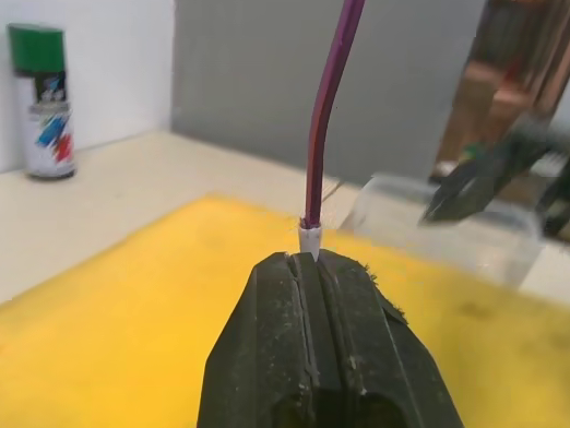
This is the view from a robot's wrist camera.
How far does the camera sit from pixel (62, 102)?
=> 534 millimeters.
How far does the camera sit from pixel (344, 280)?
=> 76 millimeters.
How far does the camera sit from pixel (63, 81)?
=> 528 millimeters.
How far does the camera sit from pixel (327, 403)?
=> 57 millimeters.
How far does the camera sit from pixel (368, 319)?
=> 67 millimeters.
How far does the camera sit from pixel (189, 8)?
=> 770 millimeters.
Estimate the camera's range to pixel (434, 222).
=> 174 millimeters.
